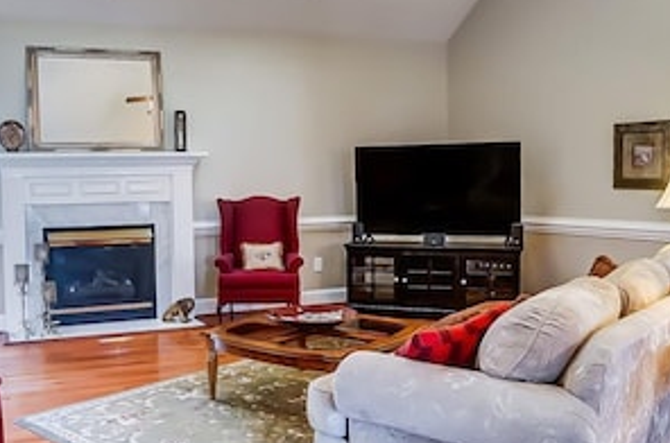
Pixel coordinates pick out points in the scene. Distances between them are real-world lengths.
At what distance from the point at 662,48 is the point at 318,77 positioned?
2922 millimetres

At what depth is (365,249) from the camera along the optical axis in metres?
6.93

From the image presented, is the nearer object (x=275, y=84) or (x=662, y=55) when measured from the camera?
(x=662, y=55)

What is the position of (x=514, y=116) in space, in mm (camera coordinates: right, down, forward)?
(1615, -971, 7204)

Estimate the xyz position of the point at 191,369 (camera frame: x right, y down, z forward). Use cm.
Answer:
(-98, 100, 497)

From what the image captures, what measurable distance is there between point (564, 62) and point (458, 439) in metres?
4.87

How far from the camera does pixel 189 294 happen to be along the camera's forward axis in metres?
6.56

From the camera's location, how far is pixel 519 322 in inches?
101

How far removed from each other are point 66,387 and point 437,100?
495 centimetres

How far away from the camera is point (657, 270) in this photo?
3322 millimetres

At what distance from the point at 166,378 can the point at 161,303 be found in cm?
186

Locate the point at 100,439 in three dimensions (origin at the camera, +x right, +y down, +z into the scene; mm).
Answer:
(-1170, 1088, 3626)

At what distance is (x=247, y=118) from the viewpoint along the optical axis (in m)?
6.96

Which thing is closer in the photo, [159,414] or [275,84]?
[159,414]

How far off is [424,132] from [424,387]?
5.55 m

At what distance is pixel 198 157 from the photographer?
6506mm

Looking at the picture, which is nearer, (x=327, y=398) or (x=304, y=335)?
(x=327, y=398)

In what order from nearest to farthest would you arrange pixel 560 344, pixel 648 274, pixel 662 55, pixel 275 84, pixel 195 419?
1. pixel 560 344
2. pixel 648 274
3. pixel 195 419
4. pixel 662 55
5. pixel 275 84

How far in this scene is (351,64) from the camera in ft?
24.6

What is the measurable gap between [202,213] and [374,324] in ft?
9.26

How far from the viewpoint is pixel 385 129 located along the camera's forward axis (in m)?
7.67

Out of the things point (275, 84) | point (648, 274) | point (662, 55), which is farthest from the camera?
point (275, 84)

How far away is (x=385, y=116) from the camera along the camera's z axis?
7664 millimetres
